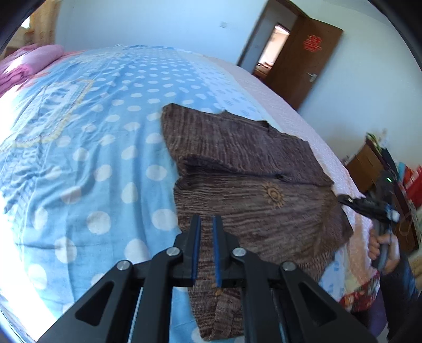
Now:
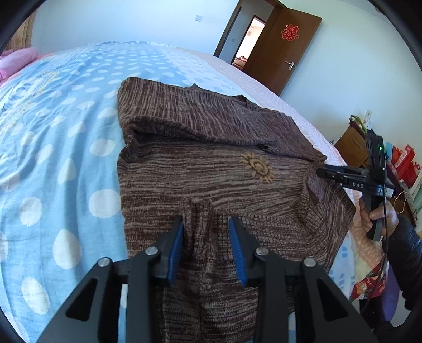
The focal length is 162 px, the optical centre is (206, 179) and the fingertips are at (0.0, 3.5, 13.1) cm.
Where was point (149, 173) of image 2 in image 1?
[198, 199]
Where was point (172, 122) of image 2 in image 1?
[213, 159]
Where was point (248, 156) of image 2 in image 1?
[266, 185]
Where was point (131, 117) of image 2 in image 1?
[183, 153]
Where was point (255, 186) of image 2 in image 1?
[269, 211]
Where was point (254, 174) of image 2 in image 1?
[269, 201]
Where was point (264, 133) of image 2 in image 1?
[282, 164]
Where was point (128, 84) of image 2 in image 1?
[170, 111]
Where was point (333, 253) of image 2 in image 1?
[324, 265]
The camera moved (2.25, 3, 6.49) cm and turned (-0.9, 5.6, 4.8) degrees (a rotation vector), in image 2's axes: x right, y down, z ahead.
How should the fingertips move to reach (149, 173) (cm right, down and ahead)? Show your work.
In image 1: (198, 199)
Lens distortion: small
Corrected for the turn = (198, 199) rotated by (0.9, -5.6, -4.8) degrees = (184, 198)
Shift in x = 184 - 149 = 35 px
Pixels from centre = 184 - 206 = -22 px
Depth = (focal length * move right - pixels from centre * move ahead) / shift = (162 * 2.25 - (-22) * 6.49) / 35 = (364.5 - (-142.78)) / 35 = 507.28 / 35 = 14.5 cm
Right of the camera ≈ -5.3 cm
Down from the camera ≈ -0.6 cm
From the fingertips = (right, down, depth) - fingertips = (-5.3, -0.6, 14.5) - (0.0, 3.5, 13.1) = (-5.3, -4.1, 1.4) cm
Between the fingers? no
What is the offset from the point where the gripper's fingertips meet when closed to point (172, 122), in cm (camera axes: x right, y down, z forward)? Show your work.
In image 1: (213, 159)
Lens distortion: too large to triangulate
Depth by eye ≈ 16.4 cm
Right of the camera ≈ -3.7 cm
Down from the camera ≈ -6.2 cm
From the fingertips = (right, down, depth) - fingertips = (-3.7, -6.2, 16.4) - (0.0, 3.5, 13.1) = (-3.7, -9.7, 3.3) cm
Between the fingers? no
